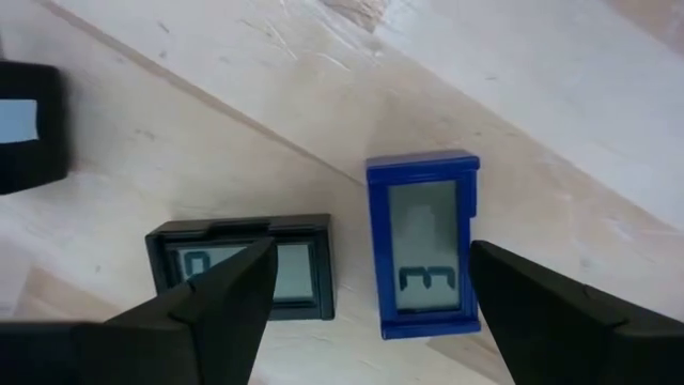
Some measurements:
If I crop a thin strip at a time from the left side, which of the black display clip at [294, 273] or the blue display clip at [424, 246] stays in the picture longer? the blue display clip
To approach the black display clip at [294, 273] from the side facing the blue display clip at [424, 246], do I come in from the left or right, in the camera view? right
